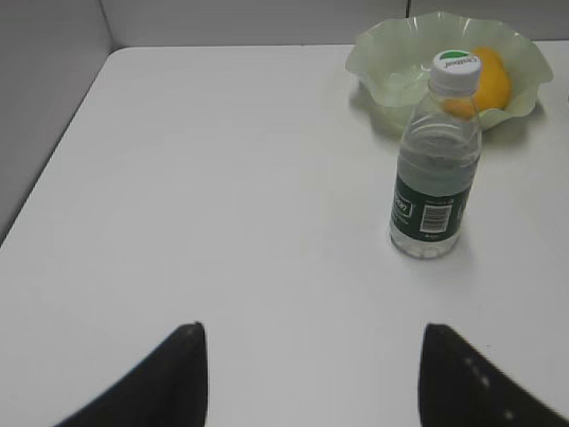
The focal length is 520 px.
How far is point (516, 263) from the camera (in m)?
0.433
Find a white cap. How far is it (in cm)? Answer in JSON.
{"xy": [456, 69], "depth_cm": 33.8}
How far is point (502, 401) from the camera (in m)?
0.084
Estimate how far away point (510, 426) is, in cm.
7.7
